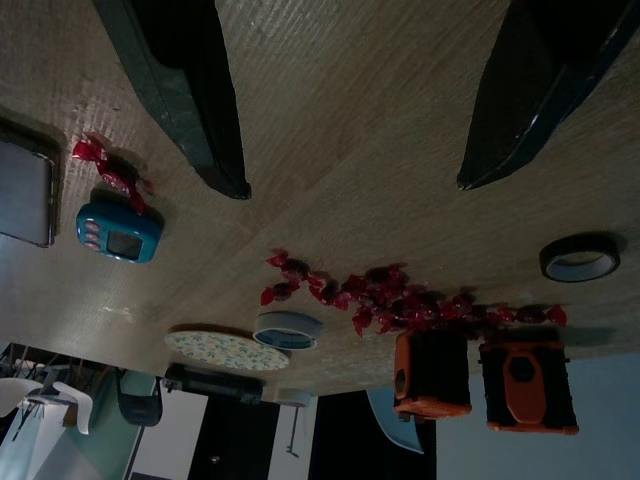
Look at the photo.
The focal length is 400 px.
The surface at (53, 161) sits 24 cm from the camera.
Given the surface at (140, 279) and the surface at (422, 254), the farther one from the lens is the surface at (140, 279).
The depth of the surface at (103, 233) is 29 cm.
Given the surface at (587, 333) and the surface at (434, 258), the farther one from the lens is the surface at (587, 333).
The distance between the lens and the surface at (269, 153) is 22 cm.
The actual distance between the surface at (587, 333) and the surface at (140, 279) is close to 46 cm.
